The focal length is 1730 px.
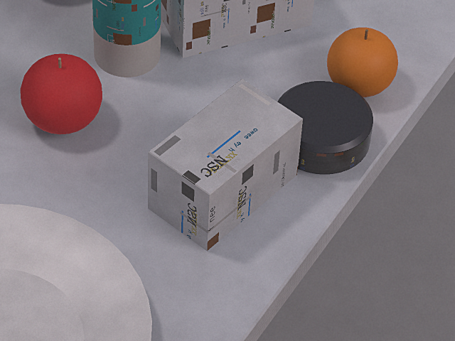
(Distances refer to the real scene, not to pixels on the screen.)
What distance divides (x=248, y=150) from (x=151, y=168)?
0.080 m

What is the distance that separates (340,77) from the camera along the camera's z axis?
1.506m

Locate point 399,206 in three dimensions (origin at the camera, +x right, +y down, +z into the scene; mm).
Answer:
(257, 54, 2581)

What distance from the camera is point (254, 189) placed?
1.420 m

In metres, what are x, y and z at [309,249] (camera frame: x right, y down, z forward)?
(0.067, 0.065, 1.420)

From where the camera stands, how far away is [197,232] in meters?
1.406

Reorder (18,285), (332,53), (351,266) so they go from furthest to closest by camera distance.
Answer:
(351,266)
(332,53)
(18,285)

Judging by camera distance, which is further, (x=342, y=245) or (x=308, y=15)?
(x=342, y=245)

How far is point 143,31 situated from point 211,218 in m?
0.209

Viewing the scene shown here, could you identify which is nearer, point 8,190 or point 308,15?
point 8,190

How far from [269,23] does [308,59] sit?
0.048 meters

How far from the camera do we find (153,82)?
5.050 feet

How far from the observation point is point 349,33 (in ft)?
4.959

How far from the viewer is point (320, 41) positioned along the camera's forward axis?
158.2cm

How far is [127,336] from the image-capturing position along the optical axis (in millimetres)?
1334

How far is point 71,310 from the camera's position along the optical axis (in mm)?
1363

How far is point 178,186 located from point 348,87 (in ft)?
0.665

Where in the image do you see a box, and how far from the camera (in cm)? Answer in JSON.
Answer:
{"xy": [223, 163], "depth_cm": 138.2}
